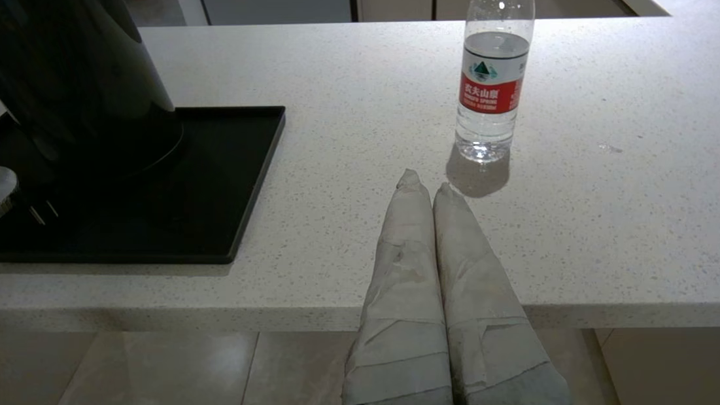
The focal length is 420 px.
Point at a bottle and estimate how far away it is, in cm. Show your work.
Pixel: (501, 73)
Endpoints: (461, 72), (522, 79)
Size in the image = √((522 - 461)² + (79 - 72)²) = 61 px
Physical size ≈ 5.8 cm
Distance from the camera = focal length × physical size / size in the image = 420 × 5.8 / 61 = 39.9 cm
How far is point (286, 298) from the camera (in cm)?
34.0
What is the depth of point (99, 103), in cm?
37.8
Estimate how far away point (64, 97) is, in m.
0.36
